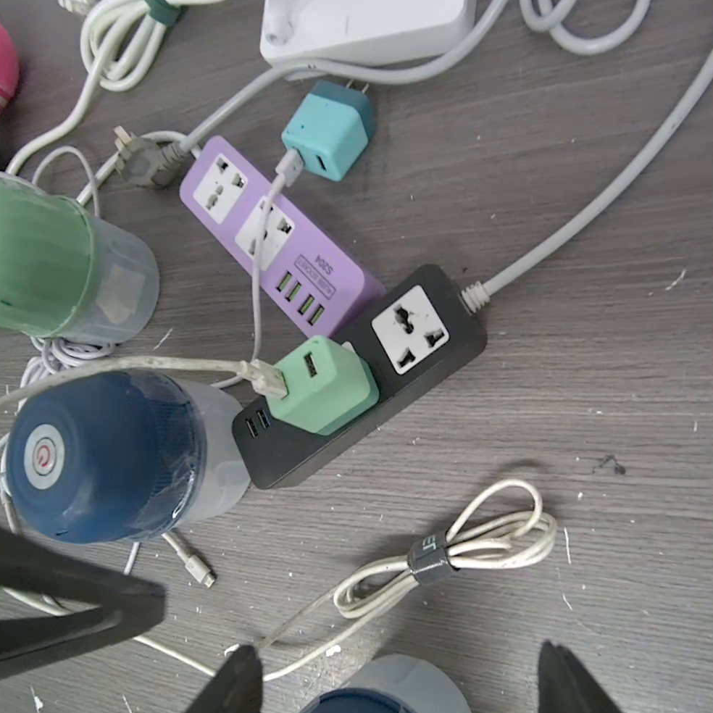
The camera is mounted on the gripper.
**For pointing straight at the mint green grinder at (x=30, y=264), is the needed shift up or down in the camera frame?
1: up 2: down**
1

**What distance is the black plastic power strip at (x=281, y=451) from the robot's fingertips?
1: 26.7cm 2: 17.4cm**
2

**Quick sanity check: is the teal adapter at (x=329, y=131) closer than 13cm to the end effector tips?
1: Yes 2: No**
2

**Advance the TCP 30cm along its approach direction: would it remain short of the green cube adapter at (x=329, y=379)?
1: No 2: Yes**
1

**What's the left-right separation from the fingertips to the mint green grinder at (x=30, y=264)?
1: right: 22.3cm 2: left: 22.3cm**
2

**How far forward must the end effector still travel before its fingertips draw level with the mint green grinder at (x=30, y=264)?
1: 22.1cm 2: 12.2cm 3: 6.8cm 4: 39.8cm**
1

